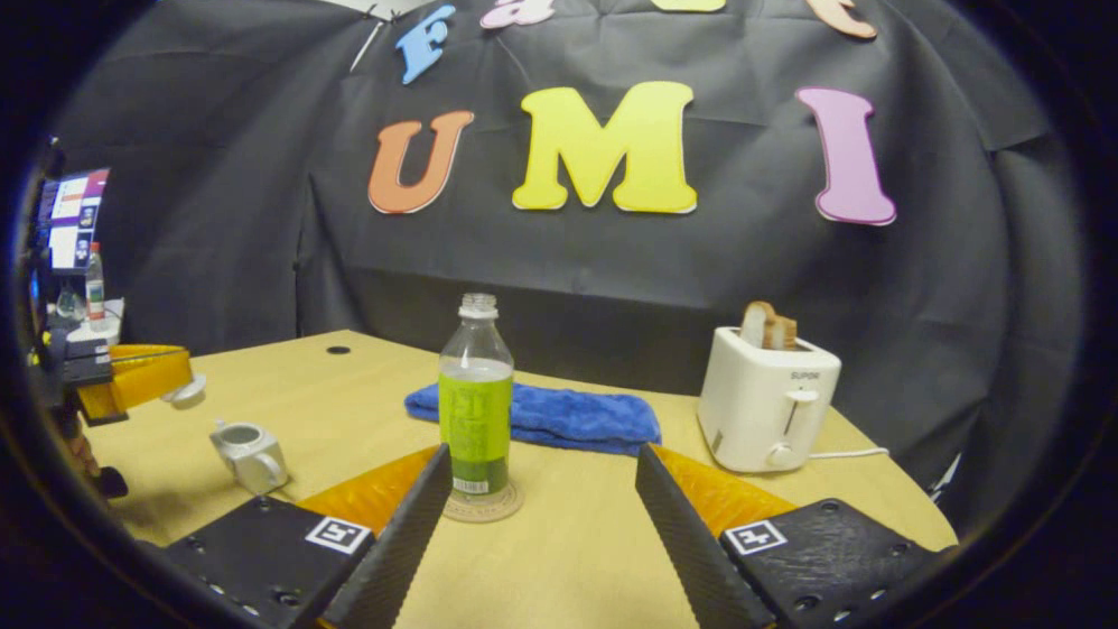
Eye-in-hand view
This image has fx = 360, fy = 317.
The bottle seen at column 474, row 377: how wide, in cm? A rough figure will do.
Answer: Approximately 6 cm.
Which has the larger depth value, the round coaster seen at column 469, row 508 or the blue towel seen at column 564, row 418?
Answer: The blue towel is deeper.
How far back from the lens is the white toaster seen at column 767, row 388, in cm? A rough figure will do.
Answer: Maybe 32 cm.
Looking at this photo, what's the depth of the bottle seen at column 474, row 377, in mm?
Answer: Somewhere near 272 mm.
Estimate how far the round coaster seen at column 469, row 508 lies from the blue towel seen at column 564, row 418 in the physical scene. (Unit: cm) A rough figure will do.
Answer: roughly 20 cm
